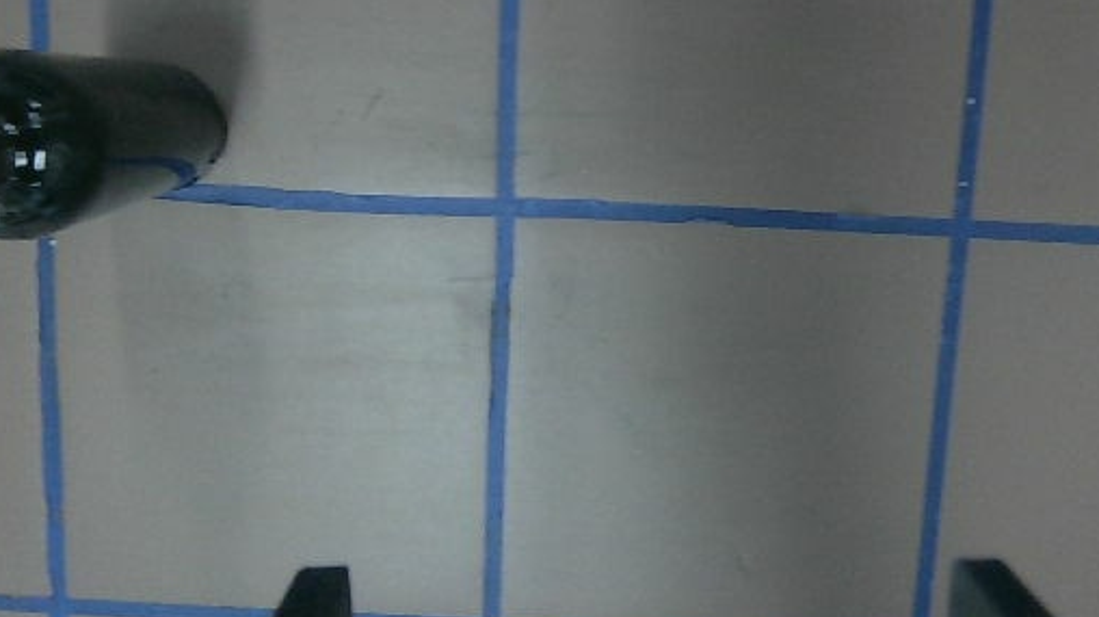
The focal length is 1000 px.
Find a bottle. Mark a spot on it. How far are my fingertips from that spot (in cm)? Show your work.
Where the fingertips would meet: at (643, 588), depth ≈ 16.0 cm
Bottle: at (20, 143), depth ≈ 35.4 cm
Forward = object depth − fingertip depth = 35.4 − 16.0 = 19.4 cm
Right of the fingertips ≈ -20.7 cm
Down from the fingertips ≈ -8.7 cm
Straight-line distance = √(forward² + right² + down²) = √(19.4² + (-20.7)² + (-8.7)²) = 29.7 cm
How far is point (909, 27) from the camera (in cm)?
51.5
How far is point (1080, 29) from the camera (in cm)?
51.5
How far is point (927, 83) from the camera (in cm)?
51.9
